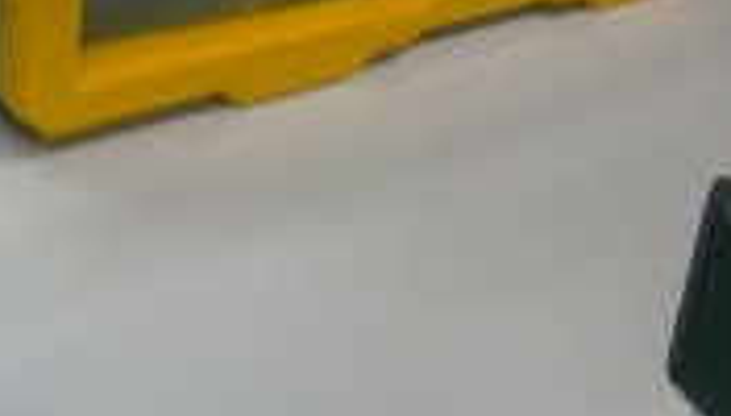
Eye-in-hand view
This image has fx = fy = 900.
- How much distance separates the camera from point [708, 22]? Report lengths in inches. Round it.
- 17 inches
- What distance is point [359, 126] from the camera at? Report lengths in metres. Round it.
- 0.30 metres
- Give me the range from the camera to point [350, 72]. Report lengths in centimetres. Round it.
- 32 centimetres
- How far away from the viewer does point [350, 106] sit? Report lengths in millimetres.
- 308 millimetres
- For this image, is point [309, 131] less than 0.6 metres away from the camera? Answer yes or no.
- yes
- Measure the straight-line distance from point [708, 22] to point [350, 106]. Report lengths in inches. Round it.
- 8 inches
